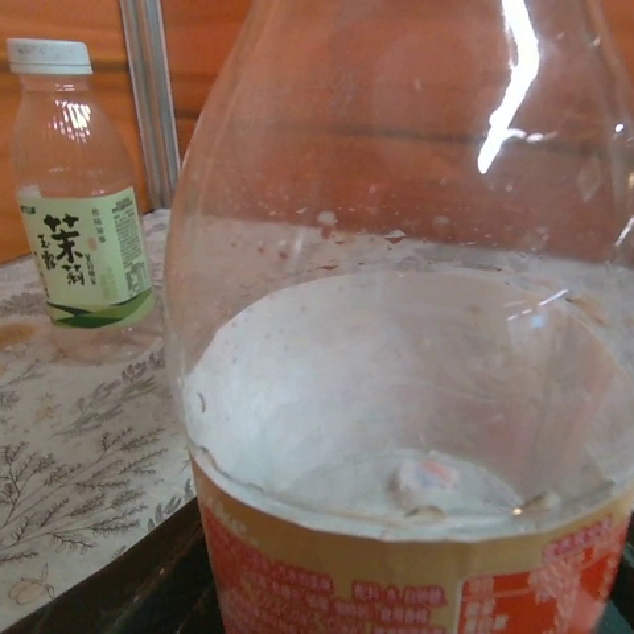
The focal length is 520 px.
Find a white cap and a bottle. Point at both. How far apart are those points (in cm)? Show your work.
White cap: pixel (29, 56), depth ≈ 28.4 cm
Bottle: pixel (73, 171), depth ≈ 30.6 cm
Difference across the image ≈ 5.9 cm
Depth difference = 30.6 - 28.4 = 2.2 cm
Straight-line distance = √(difference across the image² + depth difference²) = √(5.9² + 2.2²) = 6.3 cm
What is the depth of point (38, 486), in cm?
25.5
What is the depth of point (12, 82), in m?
0.527
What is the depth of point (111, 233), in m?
0.323
